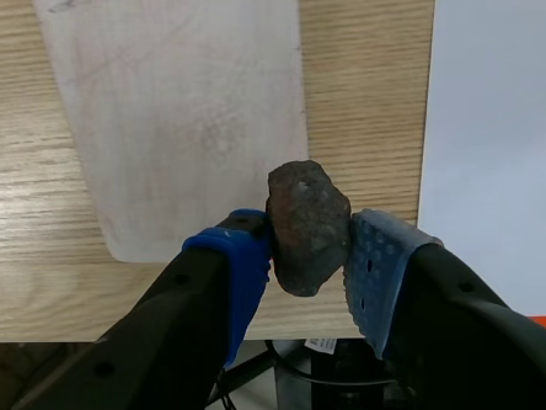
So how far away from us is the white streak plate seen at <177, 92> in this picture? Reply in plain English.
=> The white streak plate seen at <177, 92> appears at a camera distance of 123 mm.
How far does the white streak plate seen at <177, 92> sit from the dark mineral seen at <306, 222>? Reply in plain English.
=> The vector from the dark mineral seen at <306, 222> to the white streak plate seen at <177, 92> has a length of 47 mm.
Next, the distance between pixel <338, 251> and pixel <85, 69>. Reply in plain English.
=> In the real scene, pixel <338, 251> and pixel <85, 69> are separated by 81 mm, point to point.
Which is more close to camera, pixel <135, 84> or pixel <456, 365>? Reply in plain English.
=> Out of pixel <135, 84> and pixel <456, 365>, closest to the camera is pixel <456, 365>.
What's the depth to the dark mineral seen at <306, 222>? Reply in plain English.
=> Seen from the camera, the dark mineral seen at <306, 222> lies at a depth of 126 mm.
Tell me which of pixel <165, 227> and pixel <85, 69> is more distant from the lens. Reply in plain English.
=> For pixel <165, 227> versus pixel <85, 69>, the deeper object is pixel <165, 227>.
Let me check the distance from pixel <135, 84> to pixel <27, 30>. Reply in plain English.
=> The distance from pixel <135, 84> to pixel <27, 30> is 35 mm.
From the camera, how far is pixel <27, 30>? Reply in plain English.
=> Pixel <27, 30> sits 127 mm from the camera.
